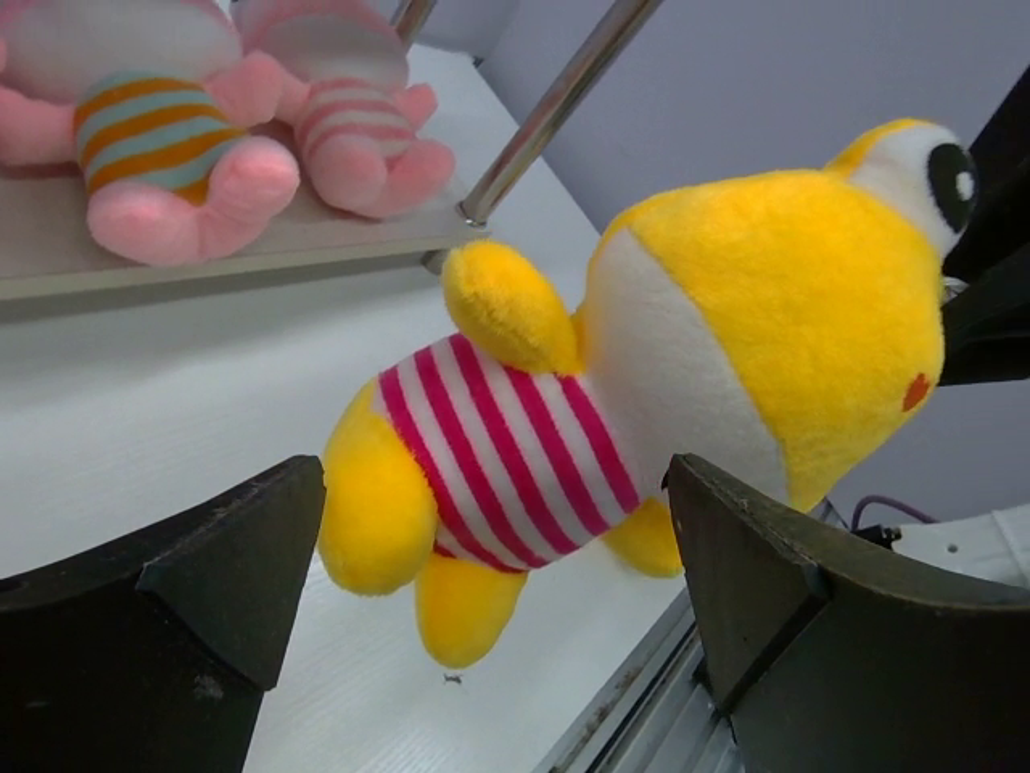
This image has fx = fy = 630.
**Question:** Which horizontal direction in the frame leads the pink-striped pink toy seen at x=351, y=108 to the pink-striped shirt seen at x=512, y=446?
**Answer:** right

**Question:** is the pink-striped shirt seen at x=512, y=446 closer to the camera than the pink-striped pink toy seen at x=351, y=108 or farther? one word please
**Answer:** closer

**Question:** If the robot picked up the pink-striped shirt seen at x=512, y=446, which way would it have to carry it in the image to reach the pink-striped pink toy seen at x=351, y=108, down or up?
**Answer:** up

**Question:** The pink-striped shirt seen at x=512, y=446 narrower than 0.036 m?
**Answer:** no

